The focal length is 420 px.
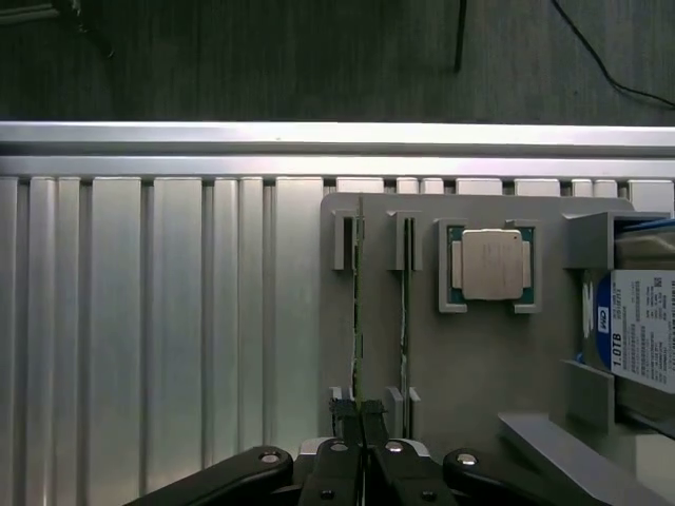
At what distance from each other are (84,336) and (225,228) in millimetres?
114

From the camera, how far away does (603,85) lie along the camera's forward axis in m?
1.168

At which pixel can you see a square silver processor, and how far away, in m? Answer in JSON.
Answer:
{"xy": [492, 263], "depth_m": 0.254}

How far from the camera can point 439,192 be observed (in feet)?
0.904

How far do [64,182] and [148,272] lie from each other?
0.079 m

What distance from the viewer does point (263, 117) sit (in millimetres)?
1110

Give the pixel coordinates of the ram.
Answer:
(358, 305)

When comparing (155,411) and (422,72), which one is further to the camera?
(422,72)

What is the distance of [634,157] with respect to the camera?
287 millimetres

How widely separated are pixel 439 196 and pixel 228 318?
15.8cm

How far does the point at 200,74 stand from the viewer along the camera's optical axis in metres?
1.107

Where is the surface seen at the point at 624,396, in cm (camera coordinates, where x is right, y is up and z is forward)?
(15.9, -7.7, 22.6)

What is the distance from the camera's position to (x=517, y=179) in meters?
0.280

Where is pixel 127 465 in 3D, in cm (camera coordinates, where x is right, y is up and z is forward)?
(-13.4, -13.3, 26.3)

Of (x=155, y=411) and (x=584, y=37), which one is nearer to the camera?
(x=155, y=411)

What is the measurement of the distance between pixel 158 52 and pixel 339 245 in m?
1.124

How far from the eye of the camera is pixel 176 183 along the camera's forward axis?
0.885ft

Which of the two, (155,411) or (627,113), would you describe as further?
(627,113)

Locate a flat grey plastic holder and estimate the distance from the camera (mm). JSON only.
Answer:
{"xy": [465, 358], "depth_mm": 265}

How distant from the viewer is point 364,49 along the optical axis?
113.5 cm

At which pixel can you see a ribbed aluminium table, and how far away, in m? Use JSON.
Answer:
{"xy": [158, 316], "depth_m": 0.267}
